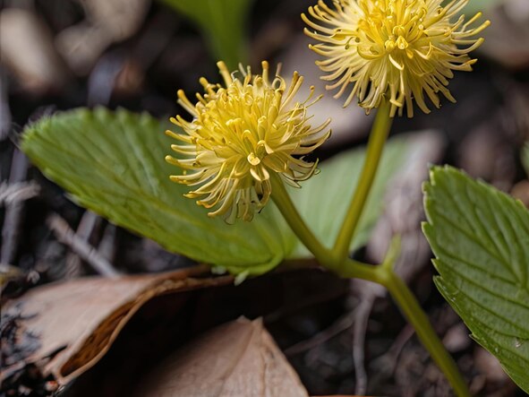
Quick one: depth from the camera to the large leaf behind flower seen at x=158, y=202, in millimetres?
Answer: 144 millimetres.
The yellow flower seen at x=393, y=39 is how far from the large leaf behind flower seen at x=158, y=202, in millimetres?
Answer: 38 millimetres.
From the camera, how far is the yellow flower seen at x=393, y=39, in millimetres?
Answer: 138 millimetres.
